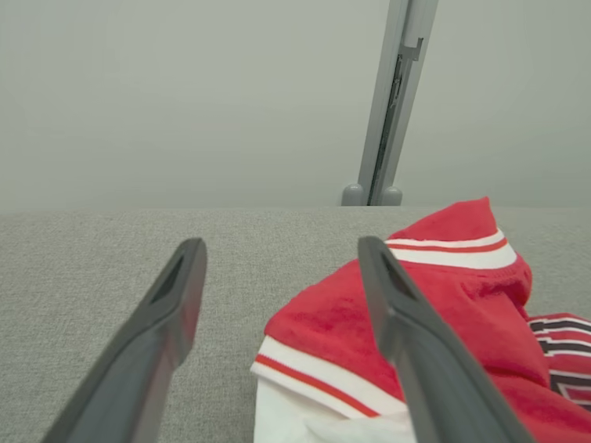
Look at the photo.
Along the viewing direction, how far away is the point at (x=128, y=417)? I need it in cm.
6.0
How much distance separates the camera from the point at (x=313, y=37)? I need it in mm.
603
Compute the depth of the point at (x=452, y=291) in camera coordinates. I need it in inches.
6.9
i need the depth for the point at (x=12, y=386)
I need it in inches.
7.8
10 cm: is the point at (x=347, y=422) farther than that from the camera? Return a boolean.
true
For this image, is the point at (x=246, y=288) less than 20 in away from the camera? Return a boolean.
true
